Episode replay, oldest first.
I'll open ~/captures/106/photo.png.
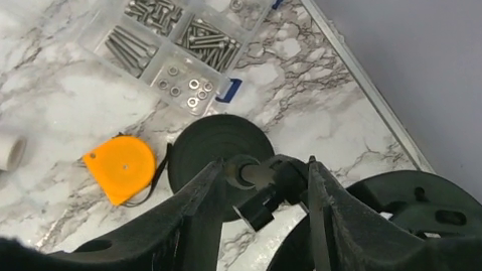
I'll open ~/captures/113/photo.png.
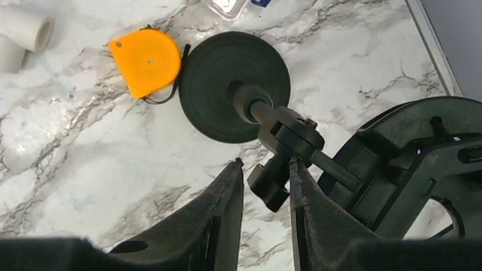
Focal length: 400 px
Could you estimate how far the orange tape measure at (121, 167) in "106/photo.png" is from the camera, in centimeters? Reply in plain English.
Roughly 36.9 centimetres.
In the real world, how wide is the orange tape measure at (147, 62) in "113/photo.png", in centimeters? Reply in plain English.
5.6 centimetres
